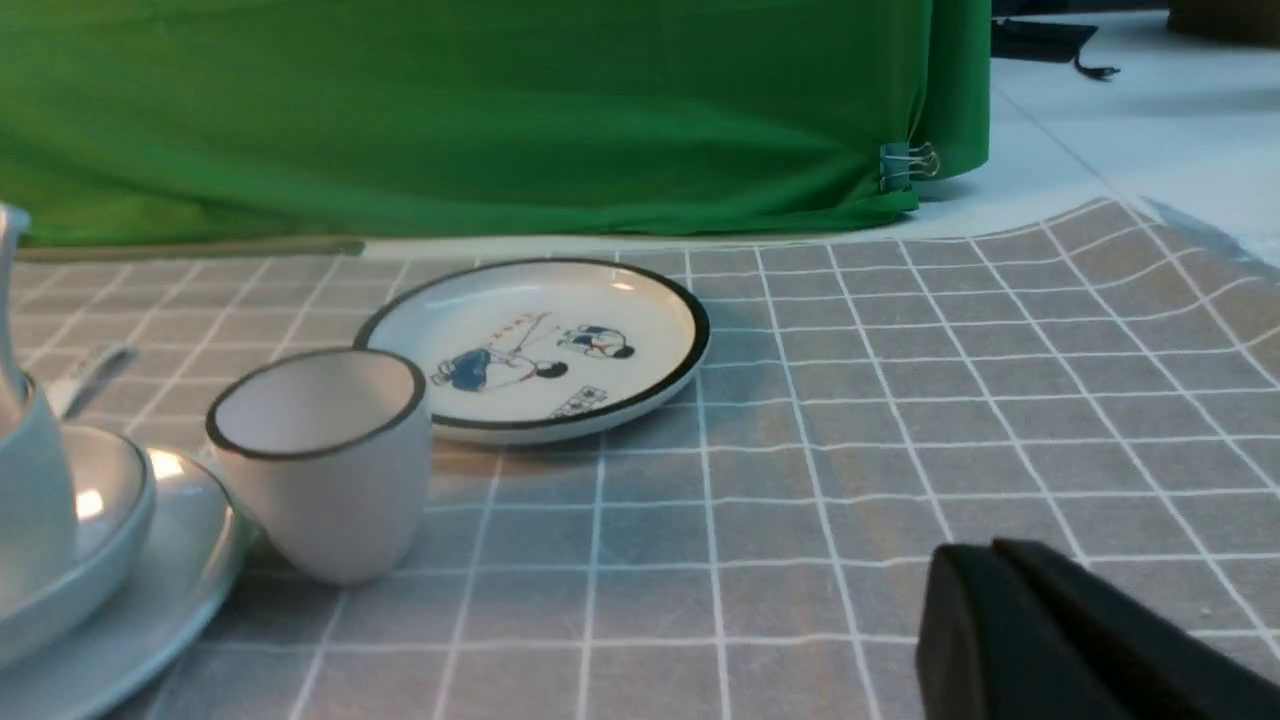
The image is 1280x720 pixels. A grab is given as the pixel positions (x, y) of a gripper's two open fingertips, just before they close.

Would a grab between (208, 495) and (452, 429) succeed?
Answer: Yes

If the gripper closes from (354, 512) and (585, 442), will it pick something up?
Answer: No

